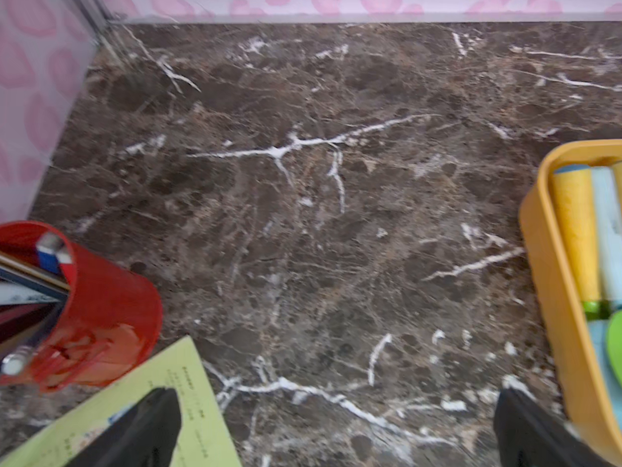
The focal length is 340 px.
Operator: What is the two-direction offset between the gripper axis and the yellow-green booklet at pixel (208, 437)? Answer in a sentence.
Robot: Jog 10.0 cm to the left and 18.1 cm down.
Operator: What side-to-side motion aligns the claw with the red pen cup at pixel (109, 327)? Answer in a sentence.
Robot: I'd say 16.0 cm to the left.
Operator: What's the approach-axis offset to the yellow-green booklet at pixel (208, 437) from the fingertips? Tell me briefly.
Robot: Approx. 10.3 cm.
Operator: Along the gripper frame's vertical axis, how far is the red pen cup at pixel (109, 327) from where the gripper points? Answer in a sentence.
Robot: The up/down offset of the red pen cup at pixel (109, 327) from the tool axis, in gripper coordinates, is 8.7 cm down.
